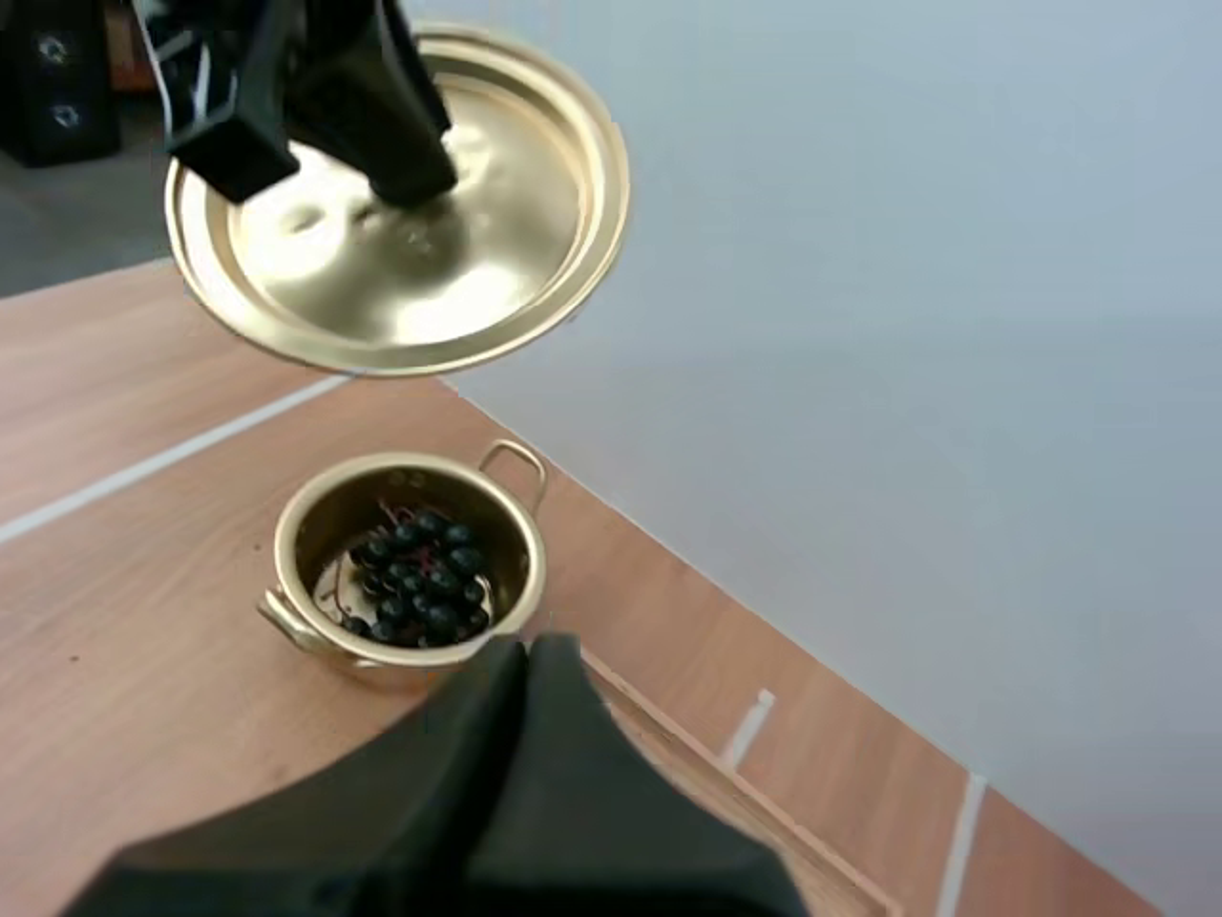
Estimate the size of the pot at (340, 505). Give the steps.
Real size ≈ 15.8 cm
Edges: (275, 563), (545, 563)
Size in the image = 545 - 275 = 270 px
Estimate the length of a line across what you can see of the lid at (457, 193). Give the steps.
Real size ≈ 15.7 cm
Edges: (222, 322), (606, 112)
Size in the image = √((606 - 222)² + (322 - 112)²) = 438 px
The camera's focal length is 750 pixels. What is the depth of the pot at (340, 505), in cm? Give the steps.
Distance from the camera = focal length · real size / size in the image = 750 · 15.8 / 270 = 43.9 cm
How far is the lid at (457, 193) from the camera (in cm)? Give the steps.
Distance from the camera = focal length · real size / size in the image = 750 · 15.7 / 438 = 26.9 cm
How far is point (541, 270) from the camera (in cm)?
27.0
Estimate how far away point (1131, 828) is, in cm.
52.0
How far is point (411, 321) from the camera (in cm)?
26.3
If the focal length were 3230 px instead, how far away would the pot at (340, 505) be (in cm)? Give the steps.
Distance from the camera = focal length · real size / size in the image = 3230 · 15.8 / 270 = 189.0 cm
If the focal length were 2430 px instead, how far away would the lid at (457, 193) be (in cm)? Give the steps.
Distance from the camera = focal length · real size / size in the image = 2430 · 15.7 / 438 = 87.1 cm
